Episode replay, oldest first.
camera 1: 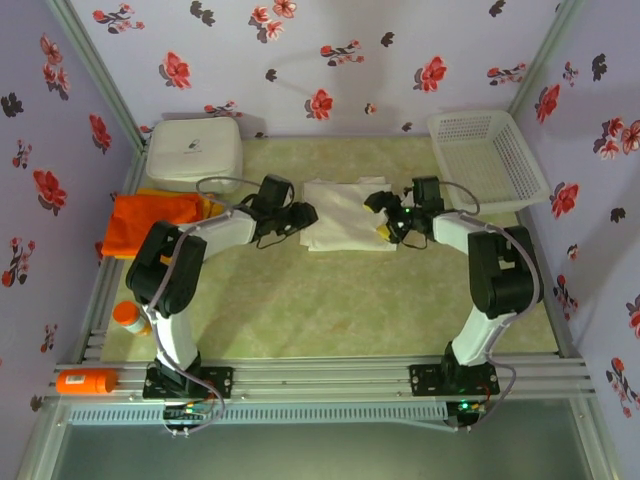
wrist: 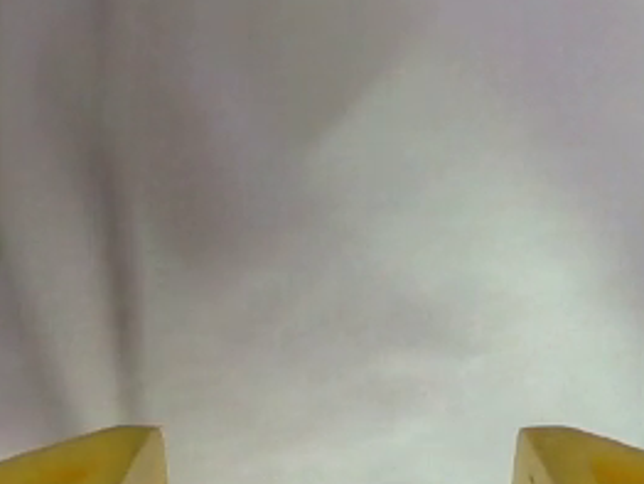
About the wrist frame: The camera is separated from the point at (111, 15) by fourteen centimetres.
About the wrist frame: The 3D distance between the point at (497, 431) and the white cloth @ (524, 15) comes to eight centimetres.
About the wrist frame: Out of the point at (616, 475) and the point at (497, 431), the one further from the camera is the point at (497, 431).
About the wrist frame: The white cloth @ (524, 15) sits eighteen centimetres from the camera.
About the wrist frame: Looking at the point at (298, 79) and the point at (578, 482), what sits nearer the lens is the point at (578, 482).
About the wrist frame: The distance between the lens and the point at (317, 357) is seventeen centimetres.
